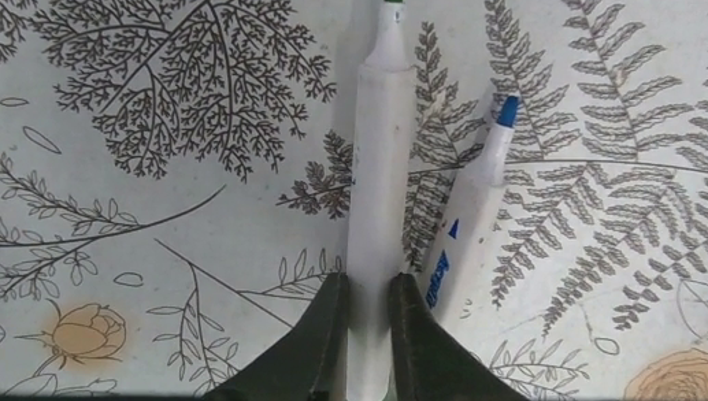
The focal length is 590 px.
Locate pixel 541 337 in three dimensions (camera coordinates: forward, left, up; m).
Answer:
(0.164, -0.053, -0.039)

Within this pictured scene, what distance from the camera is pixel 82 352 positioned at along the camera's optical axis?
15.7 cm

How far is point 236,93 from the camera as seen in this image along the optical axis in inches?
5.30

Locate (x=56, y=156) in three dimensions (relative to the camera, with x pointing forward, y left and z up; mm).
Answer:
(138, 68, 10)

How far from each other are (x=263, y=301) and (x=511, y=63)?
86 mm

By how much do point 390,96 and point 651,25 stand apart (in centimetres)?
6.4

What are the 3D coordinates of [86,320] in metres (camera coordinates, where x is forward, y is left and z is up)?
(0.154, 0.068, -0.031)

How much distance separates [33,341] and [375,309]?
0.089 m

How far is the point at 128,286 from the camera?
15.1 cm

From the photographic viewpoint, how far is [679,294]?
16.2 centimetres

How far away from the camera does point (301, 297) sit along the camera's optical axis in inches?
6.09

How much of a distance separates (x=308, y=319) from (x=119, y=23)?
0.075 m

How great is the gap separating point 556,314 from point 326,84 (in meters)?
0.090

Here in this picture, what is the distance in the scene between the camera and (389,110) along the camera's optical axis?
0.424 feet

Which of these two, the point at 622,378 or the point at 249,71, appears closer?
the point at 249,71

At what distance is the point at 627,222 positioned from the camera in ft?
0.500

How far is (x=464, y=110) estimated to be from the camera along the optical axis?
0.138 m

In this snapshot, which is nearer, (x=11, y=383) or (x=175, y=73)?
(x=175, y=73)

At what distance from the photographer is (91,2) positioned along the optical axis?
0.126 metres

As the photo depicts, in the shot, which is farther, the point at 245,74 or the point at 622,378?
the point at 622,378

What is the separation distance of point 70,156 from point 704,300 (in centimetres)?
17.2
